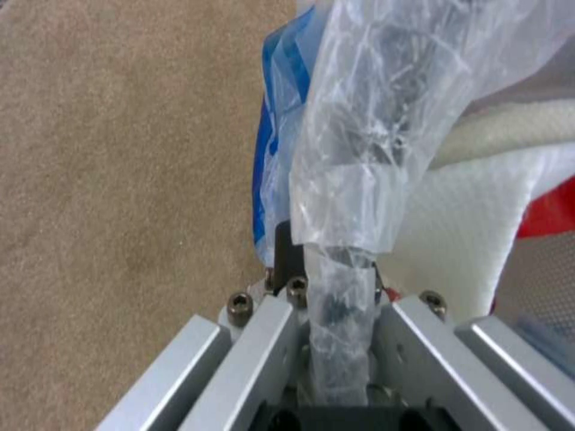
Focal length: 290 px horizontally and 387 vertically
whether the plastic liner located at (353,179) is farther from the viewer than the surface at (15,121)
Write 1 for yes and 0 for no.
0

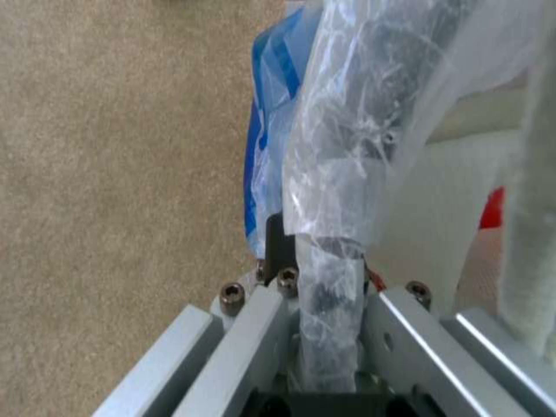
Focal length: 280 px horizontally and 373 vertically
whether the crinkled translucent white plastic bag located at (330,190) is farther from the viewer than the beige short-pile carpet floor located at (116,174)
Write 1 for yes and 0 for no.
0

